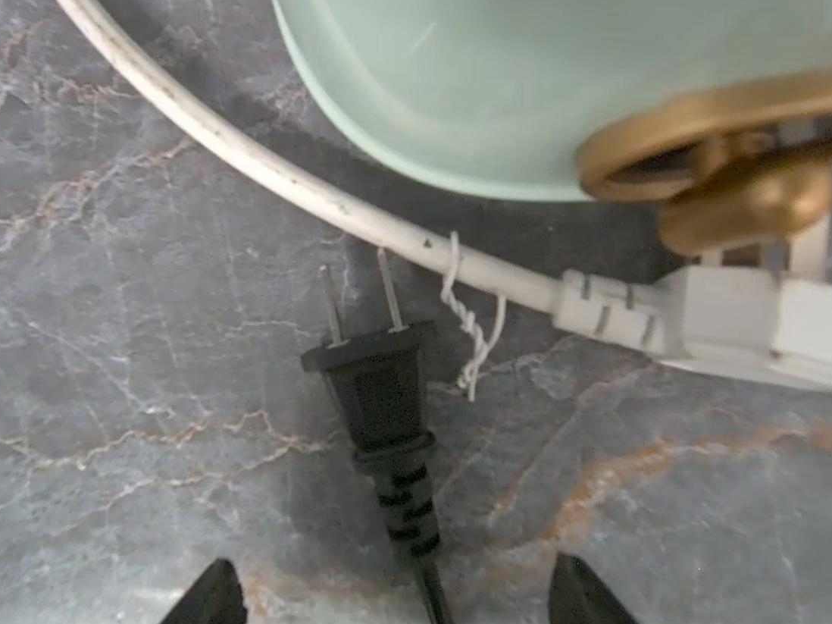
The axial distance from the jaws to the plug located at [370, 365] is 2 centimeters.
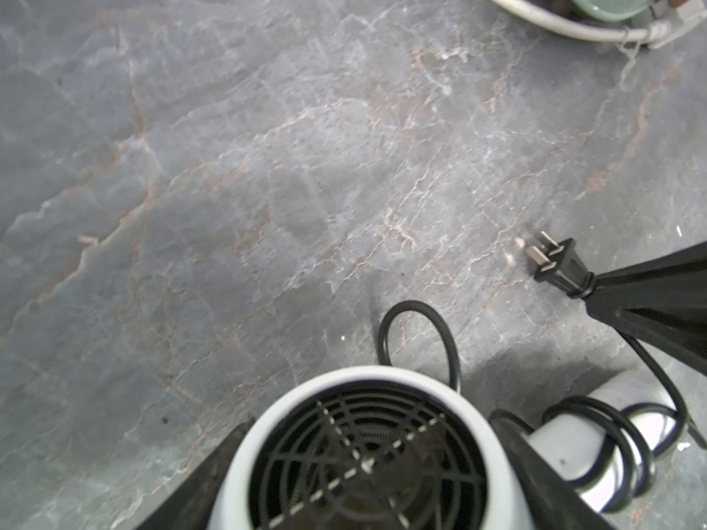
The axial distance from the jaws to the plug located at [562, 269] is 9 centimeters.
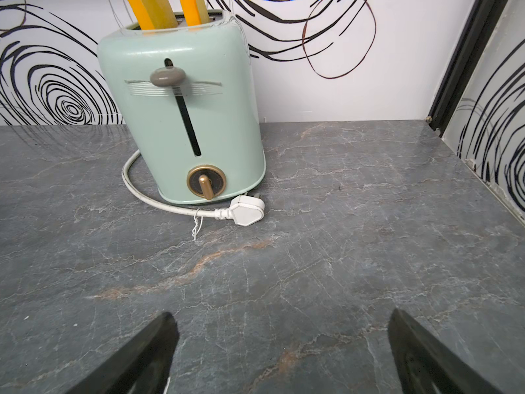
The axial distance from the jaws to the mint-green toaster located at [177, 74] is 11 centimeters.
